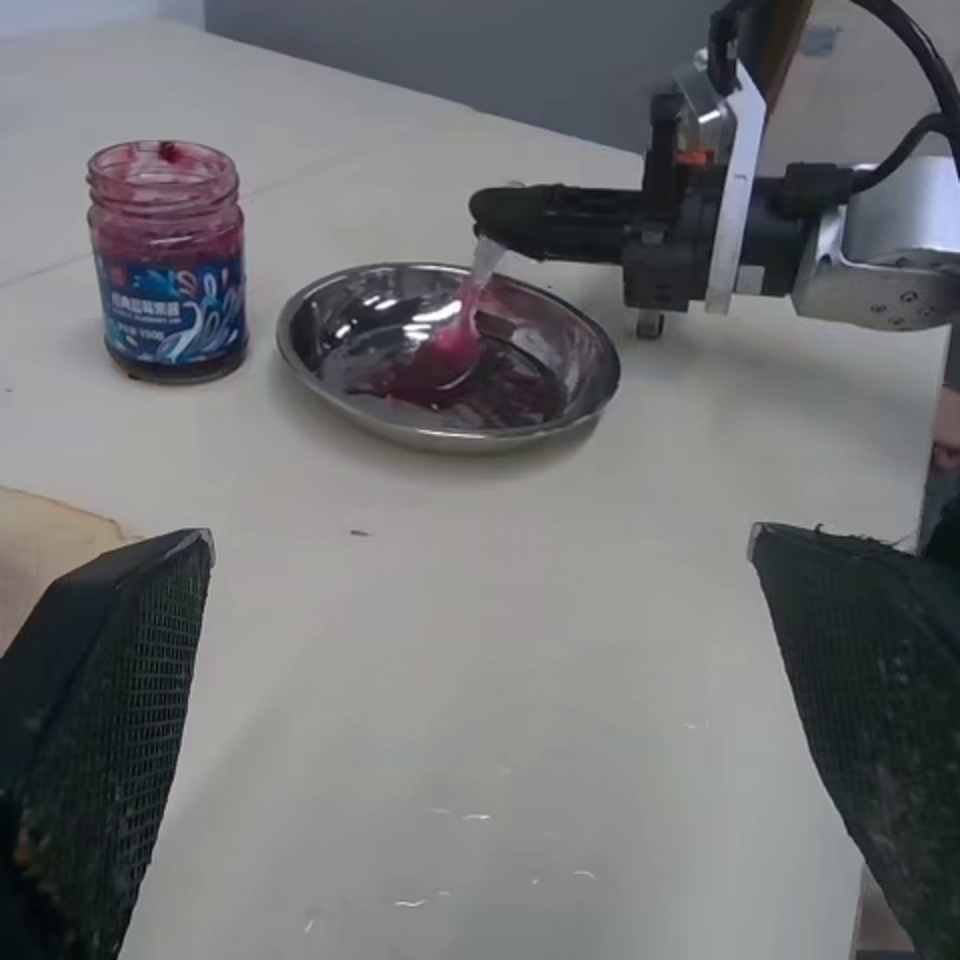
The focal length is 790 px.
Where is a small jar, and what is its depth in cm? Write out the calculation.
Pixel: (165, 215)
Edge pixels: (163, 142), (171, 380)
Apparent size = sqrt((171 - 163)^2 + (380 - 142)^2) = 238 px
Actual size ≈ 9.0 cm
Depth = focal length * actual size / apparent size = 790 * 9.0 / 238 = 29.9 cm
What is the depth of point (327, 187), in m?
0.504
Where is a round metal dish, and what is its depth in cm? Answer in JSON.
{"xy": [533, 329], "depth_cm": 35.6}
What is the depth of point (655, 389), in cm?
36.1
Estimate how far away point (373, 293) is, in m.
0.360
